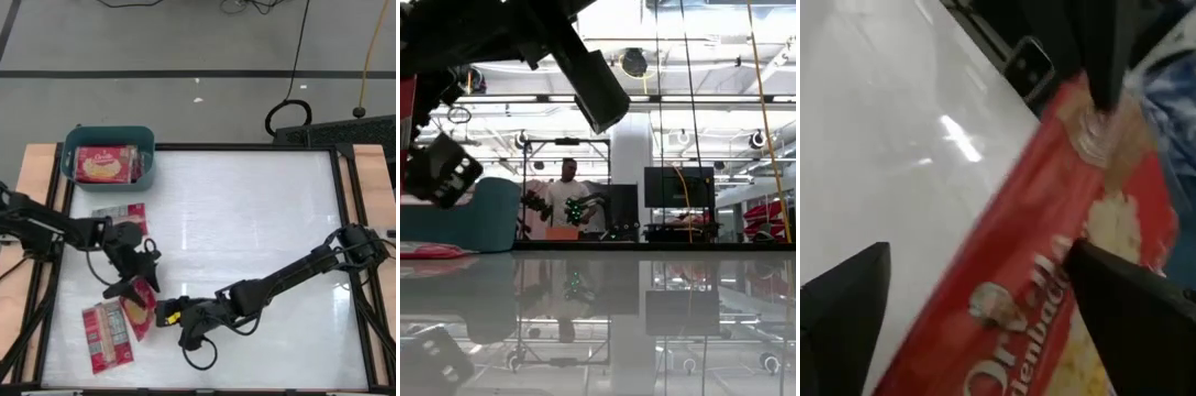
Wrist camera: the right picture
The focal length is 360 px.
(1) Determine whether the bag located at [1056, 274] is positioned to the right of the gripper in the frame.
Solution: Yes
